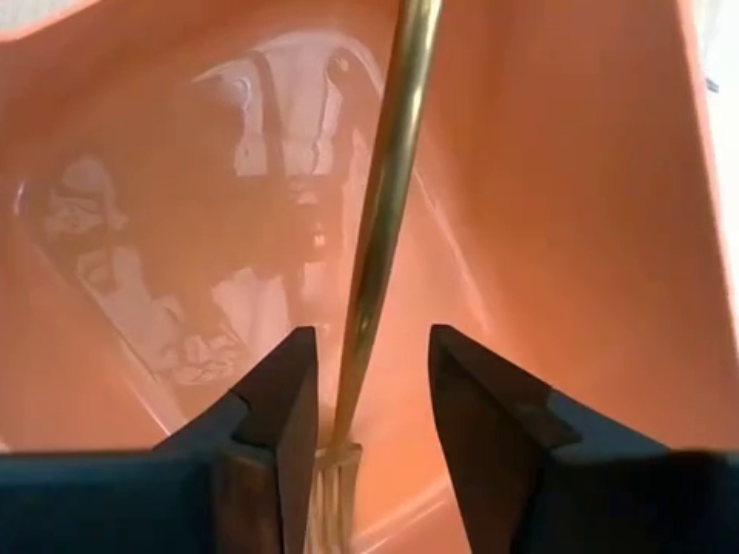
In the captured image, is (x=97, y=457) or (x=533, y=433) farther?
(x=533, y=433)

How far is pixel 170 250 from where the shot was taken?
14.7 cm

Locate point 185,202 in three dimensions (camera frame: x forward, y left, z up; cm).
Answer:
(14.5, 5.5, 2.2)

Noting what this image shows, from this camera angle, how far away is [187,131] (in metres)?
0.142

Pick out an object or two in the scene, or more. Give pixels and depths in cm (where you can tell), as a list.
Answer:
- orange container (110, 183): 13.9 cm
- gold fork (390, 183)

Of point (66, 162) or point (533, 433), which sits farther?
point (66, 162)

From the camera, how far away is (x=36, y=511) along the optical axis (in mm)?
34

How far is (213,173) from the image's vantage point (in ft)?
0.479

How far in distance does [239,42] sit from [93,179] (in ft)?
0.188

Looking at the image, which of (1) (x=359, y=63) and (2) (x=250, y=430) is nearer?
(2) (x=250, y=430)

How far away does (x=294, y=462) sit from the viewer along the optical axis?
0.250ft

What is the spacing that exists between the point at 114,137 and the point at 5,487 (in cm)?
12.7

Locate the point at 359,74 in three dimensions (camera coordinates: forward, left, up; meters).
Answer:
(0.154, 0.003, 0.062)

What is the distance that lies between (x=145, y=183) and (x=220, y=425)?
3.95 inches

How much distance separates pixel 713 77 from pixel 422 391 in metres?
0.159

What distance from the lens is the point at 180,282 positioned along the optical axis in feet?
0.491

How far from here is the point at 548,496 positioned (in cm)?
6.4

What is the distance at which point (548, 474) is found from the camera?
0.064m
